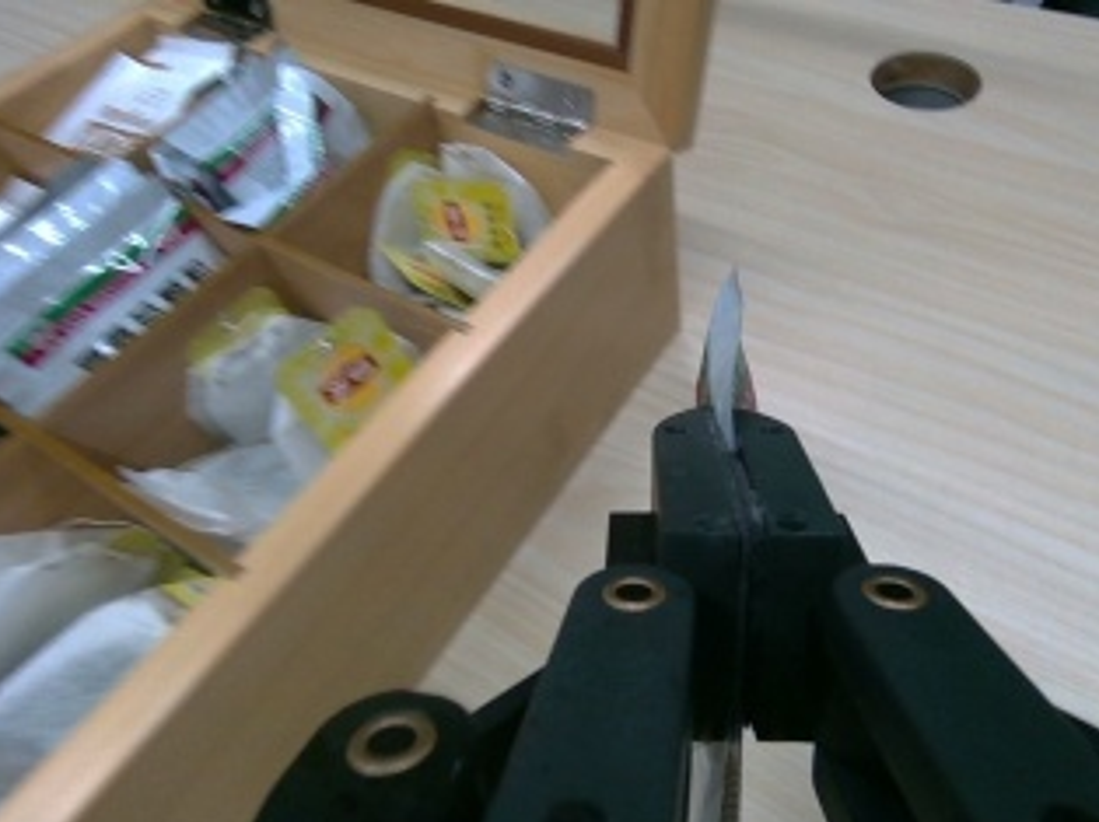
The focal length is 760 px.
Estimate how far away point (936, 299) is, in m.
0.272
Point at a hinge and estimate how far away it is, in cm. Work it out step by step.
Pixel: (533, 110)
Edge pixels: (526, 141), (545, 77)
Size in pixels = sqrt((545 - 526)^2 + (141 - 77)^2) = 67 px
True size ≈ 2.1 cm
Distance from the camera = focal length * true size / size in pixels = 760 * 2.1 / 67 = 23.8 cm
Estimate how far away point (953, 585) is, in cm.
21.0
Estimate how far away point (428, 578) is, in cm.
18.7
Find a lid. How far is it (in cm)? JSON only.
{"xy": [621, 47], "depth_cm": 20.8}
